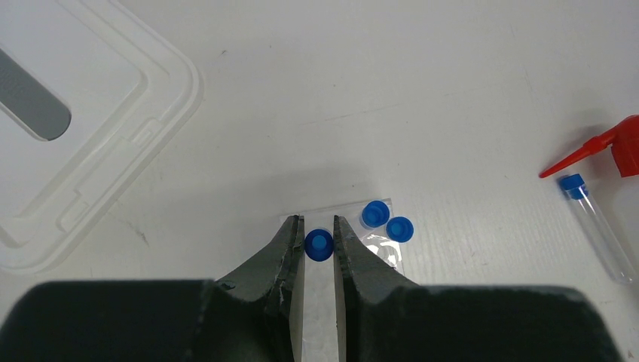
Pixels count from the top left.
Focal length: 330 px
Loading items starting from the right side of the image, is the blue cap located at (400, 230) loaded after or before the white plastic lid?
before
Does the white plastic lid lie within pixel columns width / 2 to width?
no
